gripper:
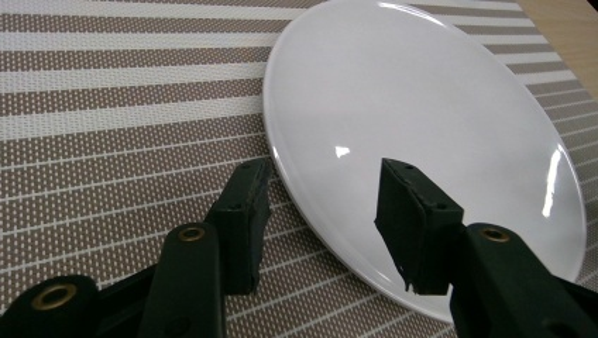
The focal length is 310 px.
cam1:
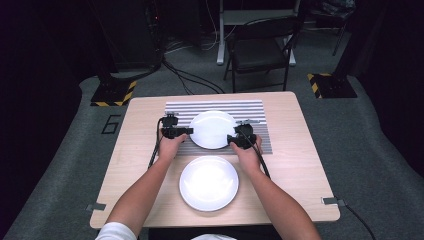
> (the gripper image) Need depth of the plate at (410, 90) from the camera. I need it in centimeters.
around 20.0 cm
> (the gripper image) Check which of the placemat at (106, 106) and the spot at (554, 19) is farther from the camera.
the spot at (554, 19)
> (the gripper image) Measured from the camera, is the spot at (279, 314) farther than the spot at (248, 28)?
no
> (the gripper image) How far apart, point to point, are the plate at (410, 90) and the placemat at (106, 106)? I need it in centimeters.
around 17.3 cm
